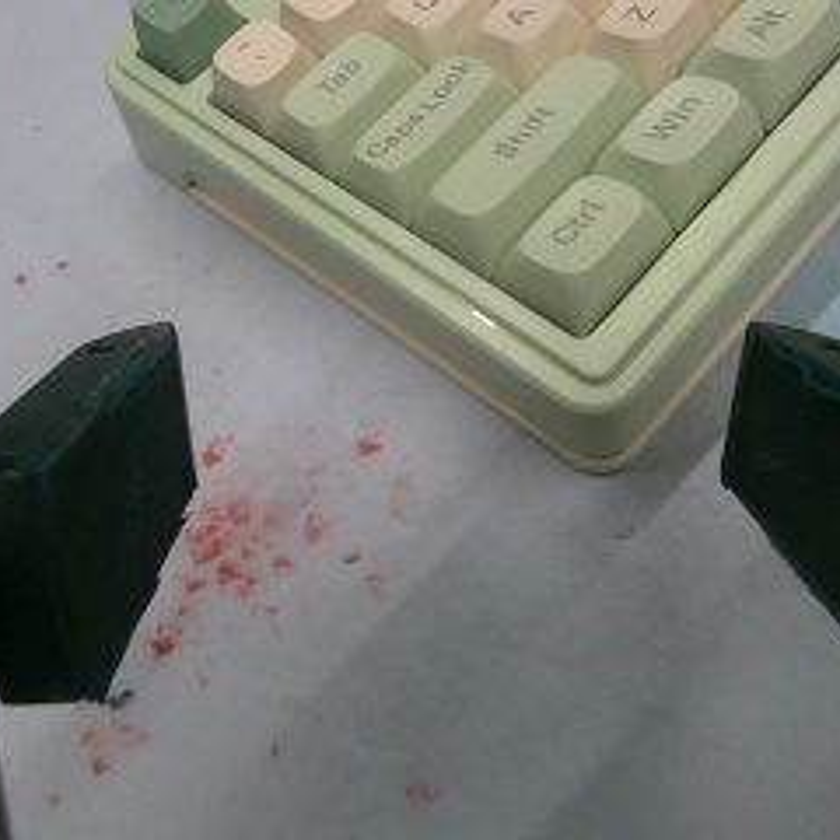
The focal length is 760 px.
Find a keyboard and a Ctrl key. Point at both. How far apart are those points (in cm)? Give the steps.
Keyboard: at (551, 173), depth ≈ 11.9 cm
Ctrl key: at (596, 236), depth ≈ 11.1 cm
Gap in the image plane ≈ 1.3 cm
Depth gap = 11.9 − 11.1 = 0.8 cm
Straight-line distance = √(gap in the image plane² + depth gap²) = √(1.3² + 0.8²) = 1.5 cm
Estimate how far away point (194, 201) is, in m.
0.184
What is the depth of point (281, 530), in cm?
13.7
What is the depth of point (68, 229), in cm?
19.2
